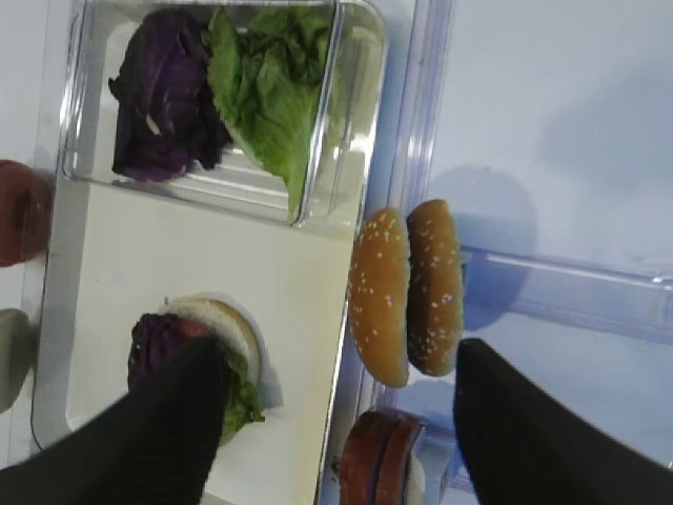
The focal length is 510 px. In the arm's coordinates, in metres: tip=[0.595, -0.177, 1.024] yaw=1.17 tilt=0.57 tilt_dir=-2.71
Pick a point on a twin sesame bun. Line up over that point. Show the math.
Twin sesame bun: at (395, 331)
Where the gripper would land: (450, 311)
Gap right in the image ≈ -0.018 m
Gap up in the image ≈ -0.006 m
Image right, in the arm's axes = (cos(yaw), sin(yaw)) = (cos(1.17), sin(1.17)) = (0.390, 0.921)
Image up, in the arm's axes = (-sin(yaw), cos(yaw)) = (-0.921, 0.390)
Move = gap right · image right + gap up · image up = -0.018 · (0.390, 0.921) + (-0.006) · (-0.921, 0.390) = (-0.001, -0.019) m
New position = tip + move = (0.595, -0.177) + (-0.001, -0.019) = (0.594, -0.196) m
Distance to move = √((-0.001)² + (-0.019)²) = 0.019 m
Lined up before the move (within 0.02 m)? 0.019 < 0.02, so yes
